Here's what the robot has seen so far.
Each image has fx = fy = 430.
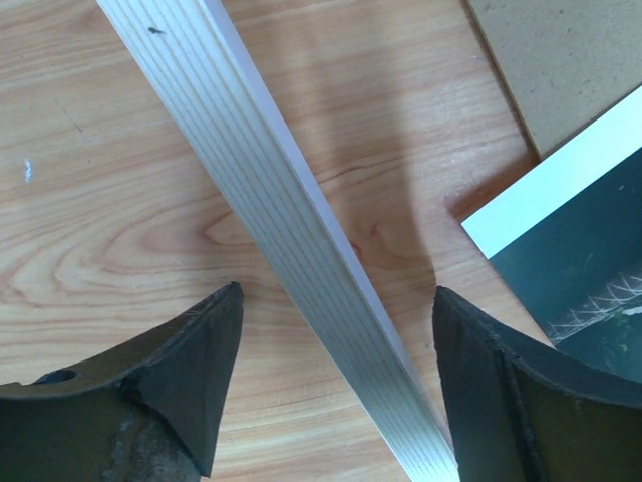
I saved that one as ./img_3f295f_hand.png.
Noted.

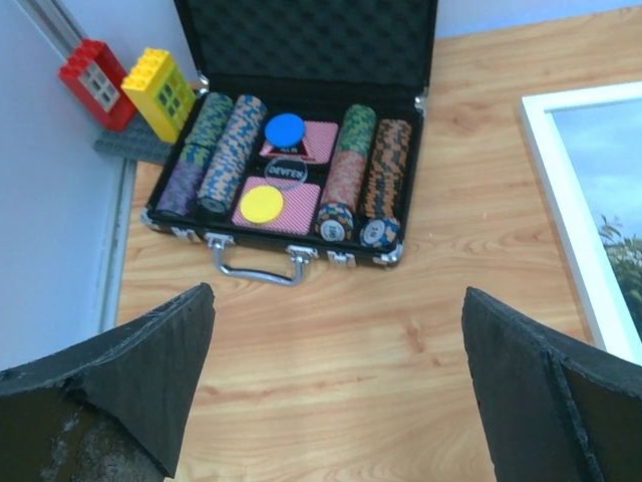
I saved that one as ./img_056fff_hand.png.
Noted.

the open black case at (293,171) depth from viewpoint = 51.8 cm
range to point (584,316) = 41.1 cm
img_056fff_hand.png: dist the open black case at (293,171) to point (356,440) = 30.0 cm
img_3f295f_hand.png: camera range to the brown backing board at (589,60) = 12.3 cm
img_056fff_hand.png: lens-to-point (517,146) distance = 51.1 cm
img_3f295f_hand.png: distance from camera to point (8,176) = 14.1 cm
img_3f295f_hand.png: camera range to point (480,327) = 10.3 cm
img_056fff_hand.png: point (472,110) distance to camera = 54.4 cm
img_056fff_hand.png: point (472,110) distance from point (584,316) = 28.2 cm
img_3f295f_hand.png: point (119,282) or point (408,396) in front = point (408,396)
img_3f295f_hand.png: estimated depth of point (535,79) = 12.5 cm
